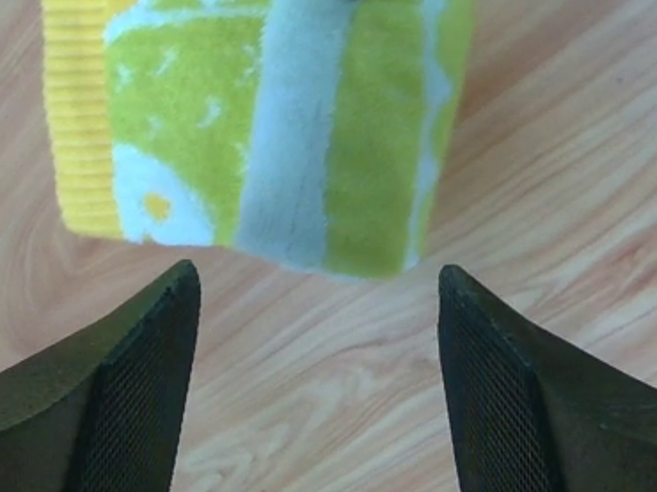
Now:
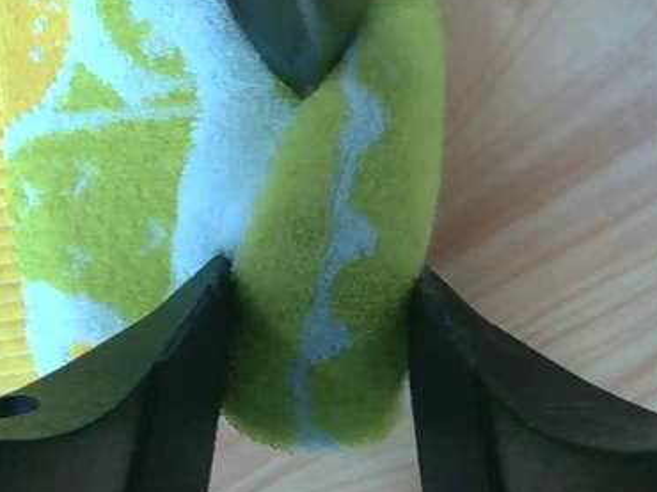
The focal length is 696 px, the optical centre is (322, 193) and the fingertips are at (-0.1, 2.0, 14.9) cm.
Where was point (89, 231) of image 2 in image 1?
[163, 104]
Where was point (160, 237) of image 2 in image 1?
[216, 111]
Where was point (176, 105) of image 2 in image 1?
[240, 7]
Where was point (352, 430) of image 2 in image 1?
[390, 265]
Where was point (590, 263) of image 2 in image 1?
[557, 125]
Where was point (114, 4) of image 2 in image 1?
out of view
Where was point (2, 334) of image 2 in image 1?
[94, 183]
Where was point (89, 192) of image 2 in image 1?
[167, 73]
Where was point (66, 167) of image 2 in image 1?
[153, 53]
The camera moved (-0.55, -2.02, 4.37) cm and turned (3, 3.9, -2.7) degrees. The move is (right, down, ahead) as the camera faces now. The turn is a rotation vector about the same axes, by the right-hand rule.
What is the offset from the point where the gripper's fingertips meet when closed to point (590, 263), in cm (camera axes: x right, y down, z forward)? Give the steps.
Match in image 1: (557, 125)
Lens distortion: small
Corrected for the turn = (557, 125) rotated by (-3, -3.9, 2.7) degrees = (507, 172)
Disparity in y = 172 - 263 = -91 px
Pixels from centre = 172 - 193 = -21 px
Depth = (focal length · move down - pixels from centre · move ahead) / disparity = (696 · (-2.02) - (-21) · 4.37) / (-91) = (-1405.92 - (-91.77)) / (-91) = -1314.15 / (-91) = 14.4 cm
Right of the camera = (x - centre x) · depth / focal length = (590 - 322) · 14.4 / 696 = 5.5 cm
Down from the camera = (y - centre y) · depth / focal length = (263 - 193) · 14.4 / 696 = 1.4 cm
From the fingertips = (right, down, depth) - fingertips = (5.5, 1.4, 14.4) - (-0.1, 2.0, 14.9) = (5.6, -0.6, -0.5) cm
Between the fingers? no
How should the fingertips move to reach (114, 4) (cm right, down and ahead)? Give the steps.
Match in image 1: out of view, so can't triangulate
Depth by eye ≈ 14.3 cm
Right of the camera = (x - centre x) · depth / focal length = (114 - 322) · 14.3 / 696 = -4.3 cm
Down from the camera = (y - centre y) · depth / focal length = (4 - 193) · 14.3 / 696 = -3.9 cm
From the fingertips = (right, down, depth) - fingertips = (-4.3, -3.9, 14.3) - (-0.1, 2.0, 14.9) = (-4.2, -5.9, -0.6) cm
Between the fingers? no
